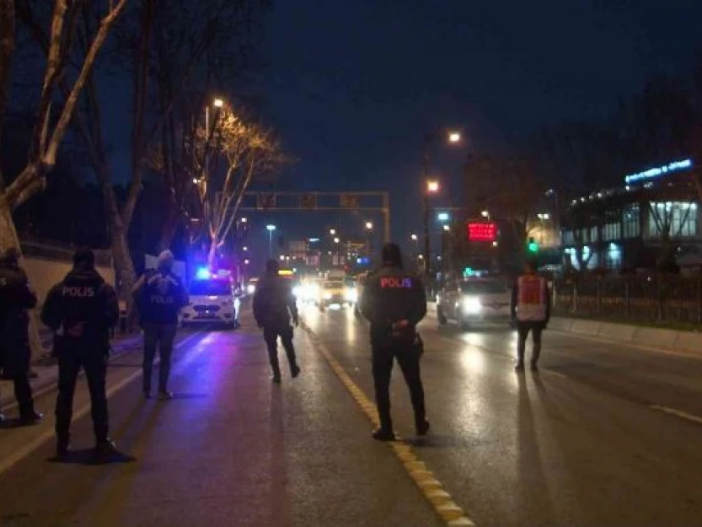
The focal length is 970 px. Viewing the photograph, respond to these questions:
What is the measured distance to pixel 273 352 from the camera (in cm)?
1547

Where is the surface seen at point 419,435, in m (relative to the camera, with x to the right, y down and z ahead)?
(0.72, 1.82, 10.24)

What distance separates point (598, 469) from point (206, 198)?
144ft

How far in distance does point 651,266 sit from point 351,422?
58.4 m

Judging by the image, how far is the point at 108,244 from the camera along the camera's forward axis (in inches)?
2839

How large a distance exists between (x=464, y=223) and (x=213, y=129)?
34.8 meters

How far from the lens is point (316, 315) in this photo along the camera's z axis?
45360 millimetres

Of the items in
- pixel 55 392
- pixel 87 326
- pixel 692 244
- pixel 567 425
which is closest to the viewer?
pixel 87 326

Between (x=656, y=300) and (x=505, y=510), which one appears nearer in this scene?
(x=505, y=510)

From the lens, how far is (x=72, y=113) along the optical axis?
21.2 metres

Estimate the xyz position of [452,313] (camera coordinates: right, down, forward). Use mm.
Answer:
(3440, 1678, 32633)

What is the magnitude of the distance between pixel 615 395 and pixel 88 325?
26.6 feet

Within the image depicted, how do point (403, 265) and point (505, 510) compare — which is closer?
point (505, 510)

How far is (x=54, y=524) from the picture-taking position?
6.80 m

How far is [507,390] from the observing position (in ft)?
47.1

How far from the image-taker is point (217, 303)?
33077 mm

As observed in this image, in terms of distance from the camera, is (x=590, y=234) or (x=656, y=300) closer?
(x=656, y=300)

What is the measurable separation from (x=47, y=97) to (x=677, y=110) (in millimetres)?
34242

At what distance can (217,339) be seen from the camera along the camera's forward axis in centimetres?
2807

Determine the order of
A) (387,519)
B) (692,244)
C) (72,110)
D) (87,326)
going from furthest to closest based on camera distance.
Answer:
(692,244), (72,110), (87,326), (387,519)

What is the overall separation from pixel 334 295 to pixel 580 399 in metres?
47.2

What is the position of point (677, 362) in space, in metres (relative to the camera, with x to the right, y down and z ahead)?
(6.61, 2.01, 19.59)

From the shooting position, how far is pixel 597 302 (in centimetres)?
3269
